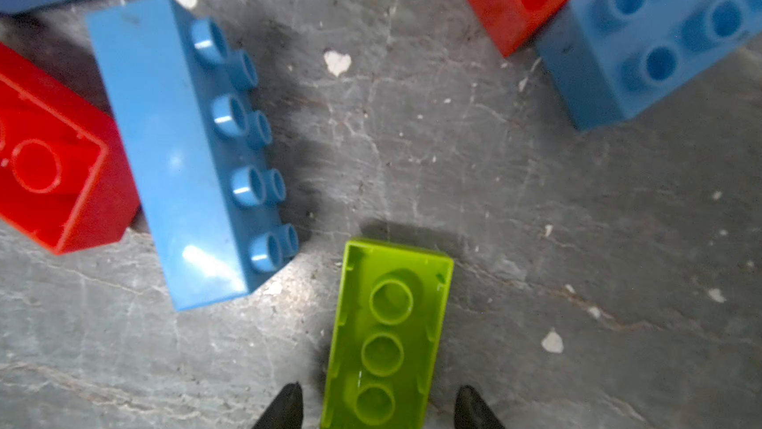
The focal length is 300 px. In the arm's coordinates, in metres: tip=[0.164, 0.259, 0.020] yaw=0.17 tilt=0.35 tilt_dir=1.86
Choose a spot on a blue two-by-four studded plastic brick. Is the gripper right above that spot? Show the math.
Blue two-by-four studded plastic brick: pixel (653, 21)
Spot straight below the gripper: (377, 395)
Error right in the image ≈ 0.068 m
Error up in the image ≈ 0.100 m
Image right, in the arm's axes = (cos(yaw), sin(yaw)) = (cos(0.17), sin(0.17)) = (0.986, 0.169)
Image up, in the arm's axes = (-sin(yaw), cos(yaw)) = (-0.169, 0.986)
Move = error right * image right + error up * image up = 0.068 * (0.986, 0.169) + 0.100 * (-0.169, 0.986) = (0.050, 0.110) m
Target = tip + move = (0.164, 0.259) + (0.050, 0.110) = (0.214, 0.369) m
Distance to move = sqrt(0.050^2 + 0.110^2) = 0.121 m
Lined up (within 0.02 m)? 0.121 >= 0.02, so no
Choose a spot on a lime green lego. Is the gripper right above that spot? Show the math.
Lime green lego: pixel (397, 279)
Spot straight below the gripper: (377, 395)
Error right in the image ≈ 0.006 m
Error up in the image ≈ 0.036 m
Image right, in the arm's axes = (cos(yaw), sin(yaw)) = (cos(0.17), sin(0.17)) = (0.986, 0.169)
Image up, in the arm's axes = (-sin(yaw), cos(yaw)) = (-0.169, 0.986)
Move = error right * image right + error up * image up = 0.006 * (0.986, 0.169) + 0.036 * (-0.169, 0.986) = (0.000, 0.037) m
Target = tip + move = (0.164, 0.259) + (0.000, 0.037) = (0.164, 0.296) m
Distance to move = sqrt(0.000^2 + 0.037^2) = 0.037 m
Lined up (within 0.02 m)? 0.037 >= 0.02, so no
